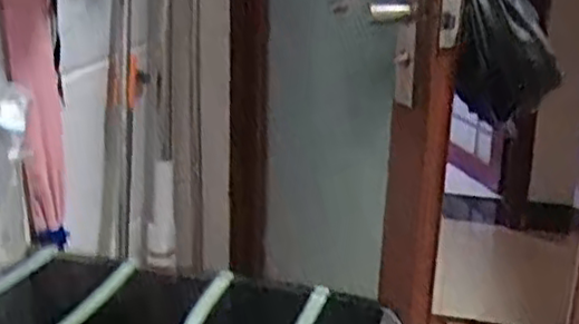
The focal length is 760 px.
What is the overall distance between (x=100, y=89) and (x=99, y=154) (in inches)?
5.21

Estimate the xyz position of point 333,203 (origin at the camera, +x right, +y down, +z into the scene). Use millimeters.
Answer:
(88, 84, 1553)

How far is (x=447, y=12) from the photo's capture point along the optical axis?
807mm

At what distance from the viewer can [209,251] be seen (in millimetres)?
1761

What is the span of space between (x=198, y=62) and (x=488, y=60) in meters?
0.819

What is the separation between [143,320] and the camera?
0.681 m

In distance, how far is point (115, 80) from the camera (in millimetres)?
1242

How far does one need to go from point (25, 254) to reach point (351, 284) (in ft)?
3.613

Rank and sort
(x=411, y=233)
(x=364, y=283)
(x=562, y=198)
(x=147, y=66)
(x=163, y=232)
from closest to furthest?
(x=411, y=233) < (x=147, y=66) < (x=163, y=232) < (x=364, y=283) < (x=562, y=198)

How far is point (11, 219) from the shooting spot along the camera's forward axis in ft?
2.399

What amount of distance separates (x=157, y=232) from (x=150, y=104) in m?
0.262

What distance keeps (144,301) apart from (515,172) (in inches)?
87.42

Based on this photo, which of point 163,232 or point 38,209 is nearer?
point 38,209

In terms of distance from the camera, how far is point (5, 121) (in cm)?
71.6

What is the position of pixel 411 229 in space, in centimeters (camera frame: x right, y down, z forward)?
(15.1, 8.4, 94.7)

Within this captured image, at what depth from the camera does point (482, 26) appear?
2.640 feet

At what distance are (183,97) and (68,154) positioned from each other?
0.326 meters

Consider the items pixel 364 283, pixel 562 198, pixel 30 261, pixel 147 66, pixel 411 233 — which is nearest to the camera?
pixel 30 261

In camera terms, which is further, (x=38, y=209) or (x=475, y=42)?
(x=38, y=209)

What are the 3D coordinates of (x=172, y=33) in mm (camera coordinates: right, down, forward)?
(-212, -233, 1388)

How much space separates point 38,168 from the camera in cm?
89.5

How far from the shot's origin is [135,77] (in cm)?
129.8

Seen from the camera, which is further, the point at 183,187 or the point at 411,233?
the point at 183,187
